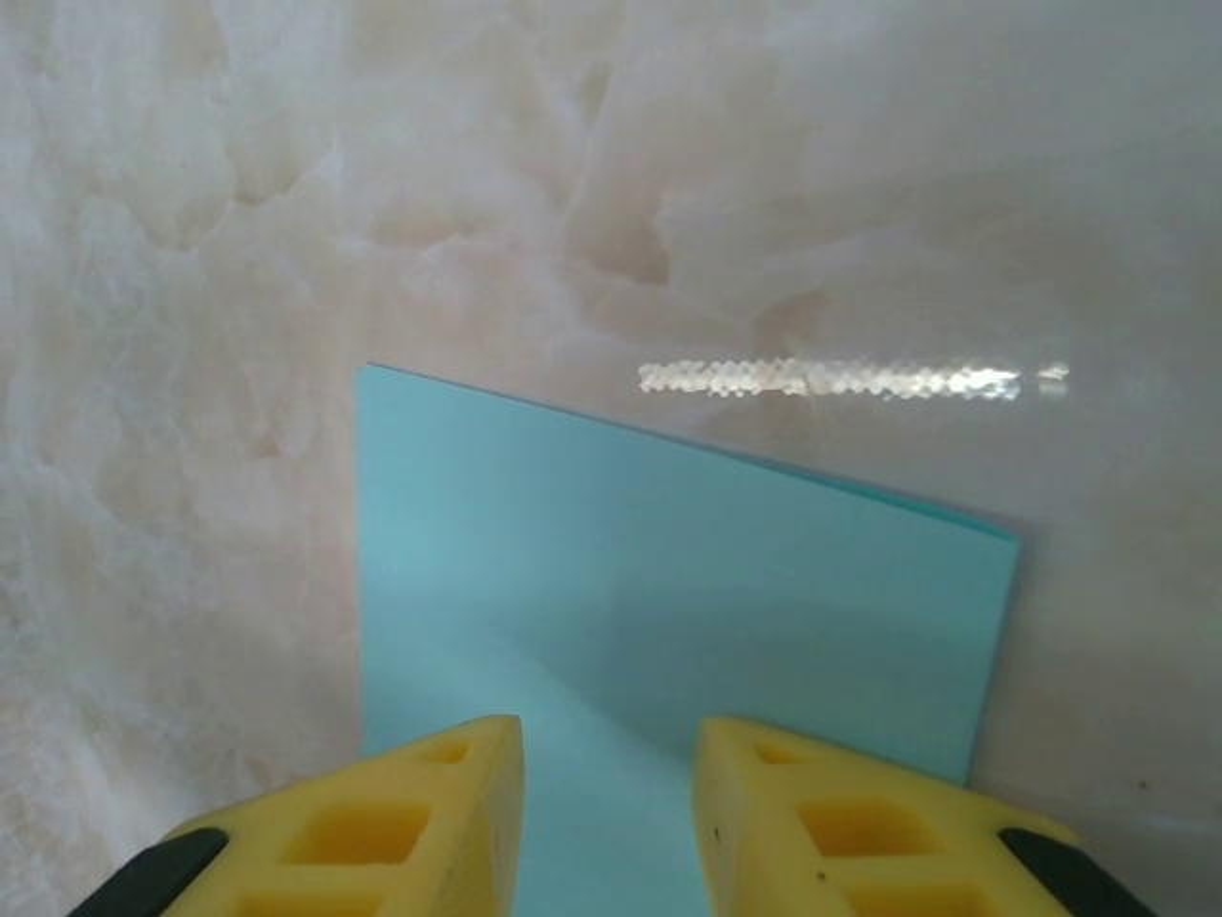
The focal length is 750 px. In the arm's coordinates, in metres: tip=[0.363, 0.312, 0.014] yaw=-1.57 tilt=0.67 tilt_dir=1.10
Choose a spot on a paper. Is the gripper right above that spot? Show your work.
Paper: pixel (608, 583)
Spot straight below the gripper: (640, 732)
Offset right in the picture: about -0.004 m
Offset up in the picture: about 0.020 m
Picture right, in the arm's axes = (cos(yaw), sin(yaw)) = (cos(-1.57), sin(-1.57)) = (0.001, -1.000)
Picture up, in the arm's axes = (-sin(yaw), cos(yaw)) = (1.000, 0.001)
Move = offset right * picture right + offset up * picture up = -0.004 * (0.001, -1.000) + 0.020 * (1.000, 0.001) = (0.020, 0.004) m
Target = tip + move = (0.363, 0.312) + (0.020, 0.004) = (0.383, 0.316) m
Length of the move = sqrt(0.020^2 + 0.004^2) = 0.02040 m
Lined up (within 0.02 m)? 0.02040 >= 0.02, so no
